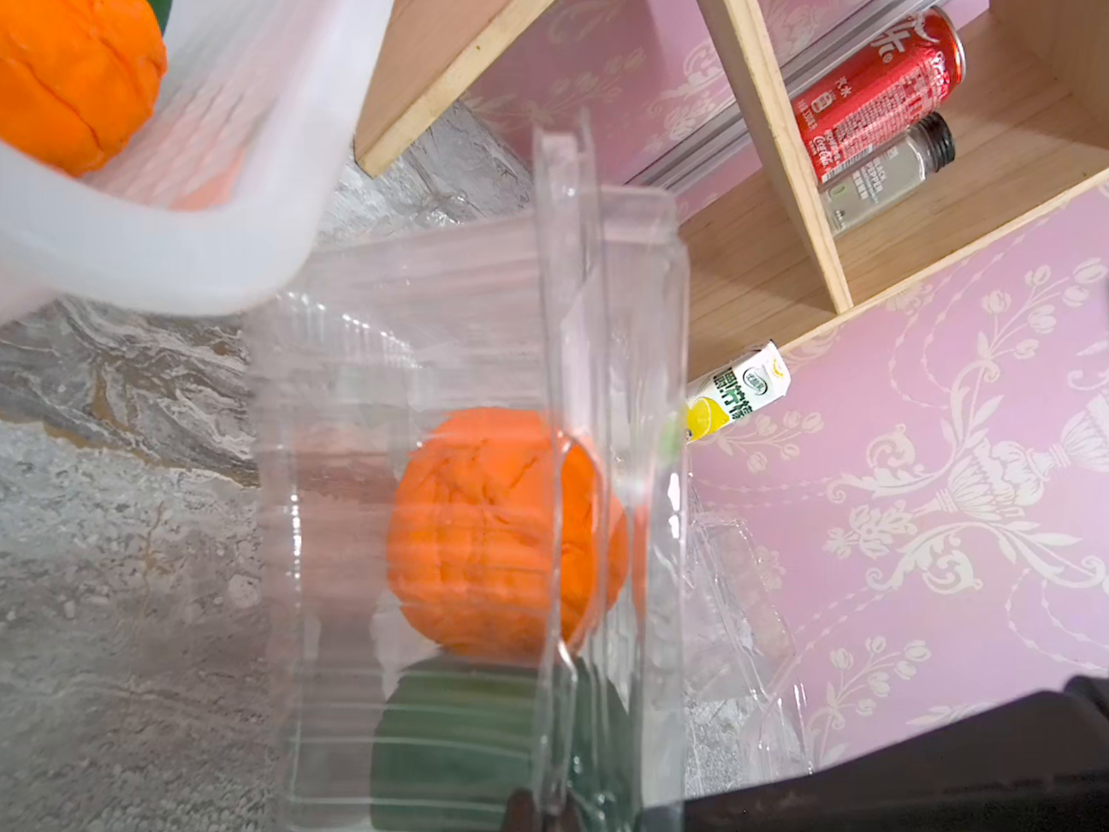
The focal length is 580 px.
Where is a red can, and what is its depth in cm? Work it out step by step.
Pixel: (901, 75)
Opposite edges: (853, 54), (905, 129)
Size in the image = √((905 − 853)² + (129 − 54)²) = 91 px
Physical size ≈ 6.5 cm
Distance = focal length × physical size / size in the image = 580 × 6.5 / 91 = 41.4 cm
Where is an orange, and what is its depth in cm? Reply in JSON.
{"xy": [45, 61], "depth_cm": 12.4}
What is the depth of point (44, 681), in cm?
13.1
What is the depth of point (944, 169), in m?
0.51
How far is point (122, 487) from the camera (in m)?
0.16
